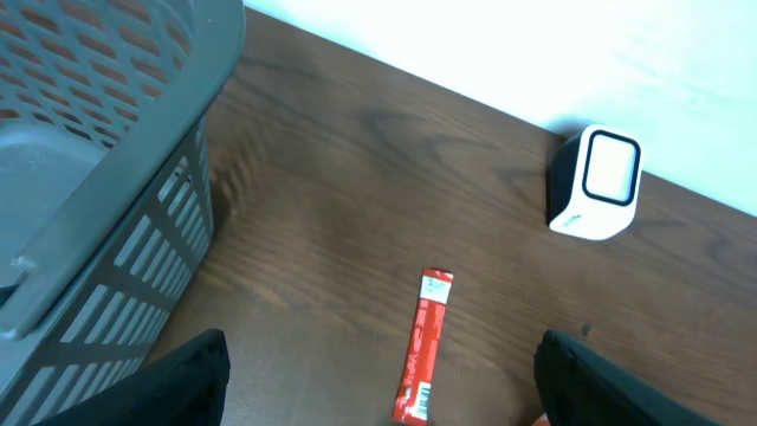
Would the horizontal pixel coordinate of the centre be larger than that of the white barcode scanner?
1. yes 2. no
2. no

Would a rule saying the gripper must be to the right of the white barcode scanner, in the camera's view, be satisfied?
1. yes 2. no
2. no

